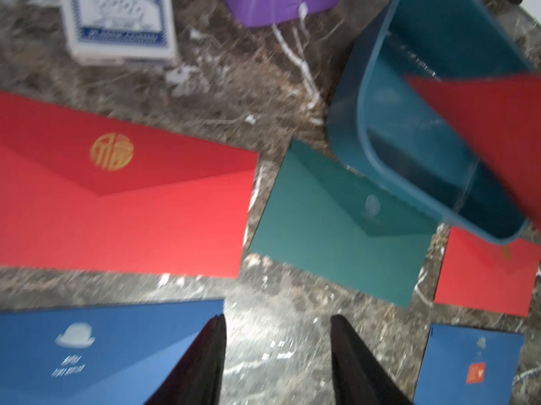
Q1. sideways + vertical offset from gripper axis to the white card pack
Round it.
A1. 11 cm to the left; 11 cm up

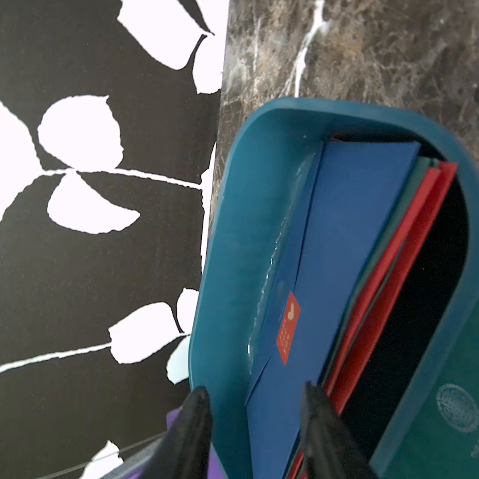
Q2. sideways + vertical offset from gripper axis to the navy paper envelope at pixel (363, 172)
Round it.
A2. 5 cm to the right; 5 cm up

